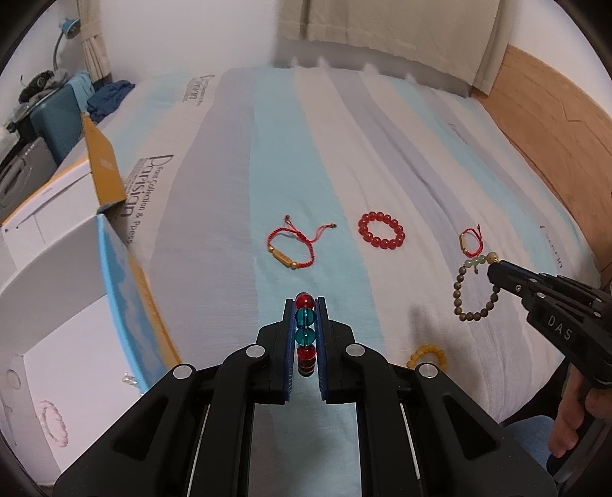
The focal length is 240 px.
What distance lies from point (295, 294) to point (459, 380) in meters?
0.252

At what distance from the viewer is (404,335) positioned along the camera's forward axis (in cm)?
26.0

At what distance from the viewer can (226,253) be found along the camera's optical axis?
301 mm

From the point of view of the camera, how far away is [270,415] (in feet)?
0.651

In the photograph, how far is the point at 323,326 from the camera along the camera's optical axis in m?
0.092

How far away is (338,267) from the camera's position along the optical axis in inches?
11.99

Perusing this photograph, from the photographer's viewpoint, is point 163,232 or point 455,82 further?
point 455,82

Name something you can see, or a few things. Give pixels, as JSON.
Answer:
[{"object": "yellow bead bracelet", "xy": [427, 356]}, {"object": "open cardboard box", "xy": [57, 291]}, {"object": "brown wooden bead bracelet", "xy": [474, 291]}]

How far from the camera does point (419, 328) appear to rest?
266mm

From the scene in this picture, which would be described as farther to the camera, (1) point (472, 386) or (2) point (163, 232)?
(2) point (163, 232)

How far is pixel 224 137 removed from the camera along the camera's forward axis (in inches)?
19.11

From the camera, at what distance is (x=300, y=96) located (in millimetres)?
661

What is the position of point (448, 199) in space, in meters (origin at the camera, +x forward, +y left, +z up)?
(0.427, -0.310, 0.111)

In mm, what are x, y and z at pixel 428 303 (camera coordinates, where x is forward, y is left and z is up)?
(287, -172, -72)

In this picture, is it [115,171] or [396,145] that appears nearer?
[115,171]

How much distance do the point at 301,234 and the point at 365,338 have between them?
15.9cm

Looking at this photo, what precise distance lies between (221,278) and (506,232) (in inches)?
23.14

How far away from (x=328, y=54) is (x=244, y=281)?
114.3 cm
